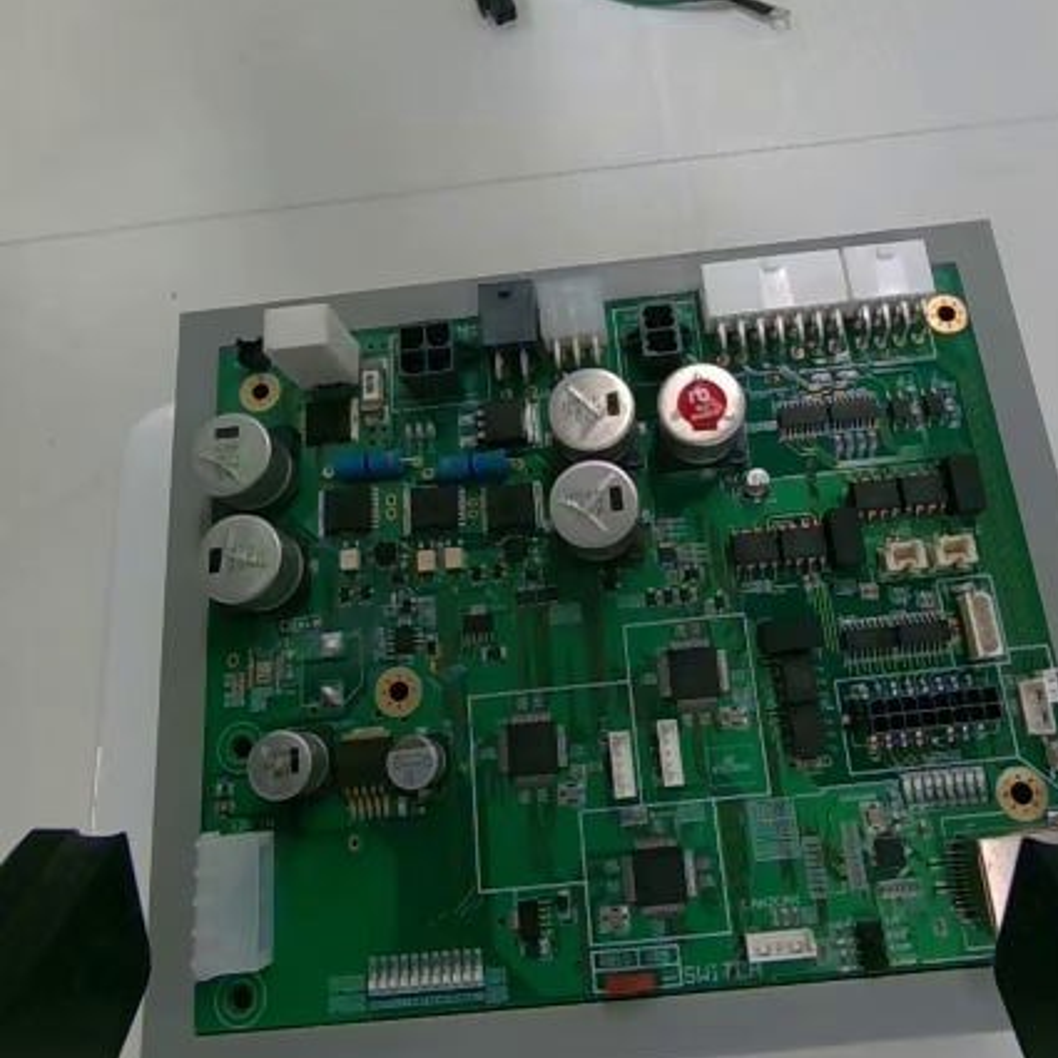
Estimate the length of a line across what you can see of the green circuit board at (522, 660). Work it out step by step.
Actual span ≈ 17.3 cm
Opposite edges: (207, 692), (1041, 608)
Apparent span = √((1041 - 207)² + (692 - 608)²) = 838 px
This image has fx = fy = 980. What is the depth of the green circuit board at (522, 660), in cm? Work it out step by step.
Depth = focal length × actual span / apparent span = 980 × 17.3 / 838 = 20.2 cm
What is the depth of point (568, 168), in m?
0.407
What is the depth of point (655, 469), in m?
0.213
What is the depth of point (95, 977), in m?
0.092
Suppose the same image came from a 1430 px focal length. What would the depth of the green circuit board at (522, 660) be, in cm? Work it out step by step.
Depth = focal length × actual span / apparent span = 1430 × 17.3 / 838 = 29.5 cm
